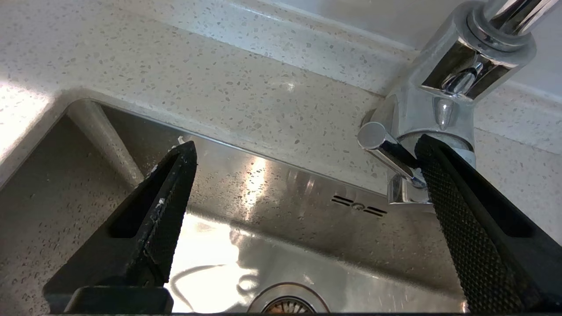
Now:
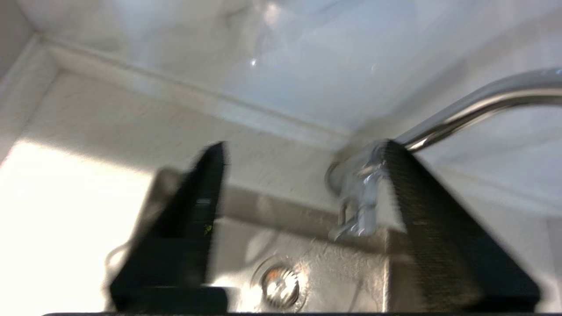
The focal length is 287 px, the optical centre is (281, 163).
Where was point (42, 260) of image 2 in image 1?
out of view
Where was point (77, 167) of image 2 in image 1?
out of view
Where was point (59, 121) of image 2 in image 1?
out of view
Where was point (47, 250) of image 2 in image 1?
out of view
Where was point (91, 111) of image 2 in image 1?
out of view
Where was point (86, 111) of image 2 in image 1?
out of view
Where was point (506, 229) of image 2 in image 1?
out of view
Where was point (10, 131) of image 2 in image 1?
out of view
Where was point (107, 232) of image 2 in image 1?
out of view
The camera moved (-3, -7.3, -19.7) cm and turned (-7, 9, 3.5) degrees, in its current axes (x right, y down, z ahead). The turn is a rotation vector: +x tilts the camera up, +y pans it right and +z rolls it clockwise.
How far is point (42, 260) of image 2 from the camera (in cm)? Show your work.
In image 1: out of view, so can't triangulate
Depth by eye ≈ 29.9 cm
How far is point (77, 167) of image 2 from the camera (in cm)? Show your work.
In image 1: out of view, so can't triangulate
Depth by eye ≈ 33.4 cm
